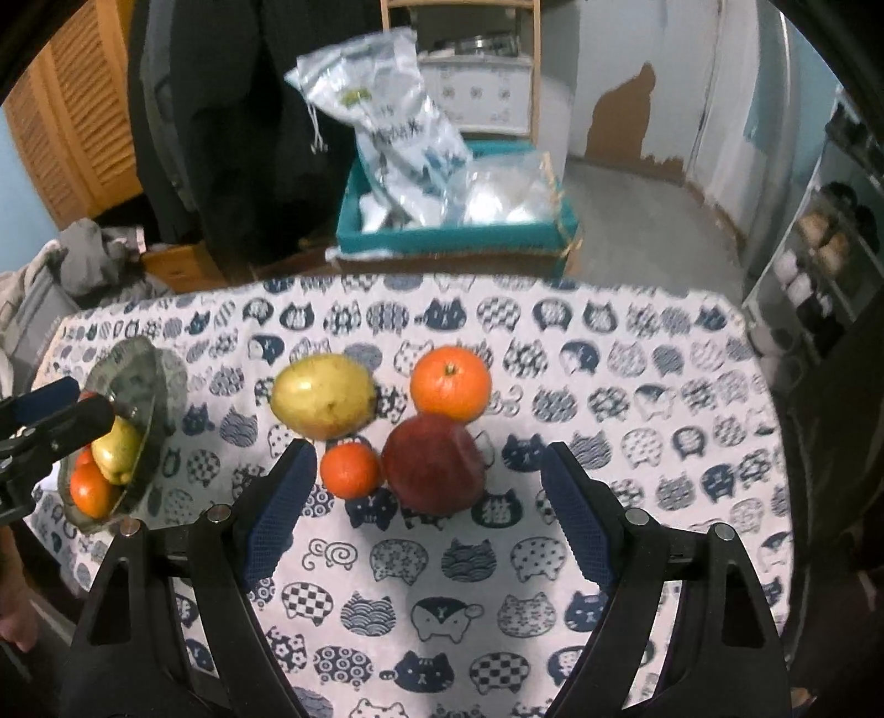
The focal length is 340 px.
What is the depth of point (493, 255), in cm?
47.4
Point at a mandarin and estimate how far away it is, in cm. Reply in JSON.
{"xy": [350, 470], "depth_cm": 22.4}
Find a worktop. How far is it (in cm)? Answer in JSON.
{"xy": [538, 598], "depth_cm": 19.0}
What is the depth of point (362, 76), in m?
0.368
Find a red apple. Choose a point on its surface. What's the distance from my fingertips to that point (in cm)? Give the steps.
Where the fingertips would meet: at (430, 451), depth ~ 12.9 cm
Red apple: at (434, 464), depth ~ 20.2 cm
Ahead = object depth - fingertip depth = 20.2 - 12.9 = 7.3 cm
Right of the fingertips ~ 0.3 cm
Down from the fingertips ~ 2.9 cm
Total distance = sqrt(ahead**2 + right**2 + down**2) = sqrt(7.3**2 + 0.3**2 + 2.9**2) = 7.9 cm
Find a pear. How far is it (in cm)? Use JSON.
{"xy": [324, 395], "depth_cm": 23.1}
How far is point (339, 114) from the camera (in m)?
0.373
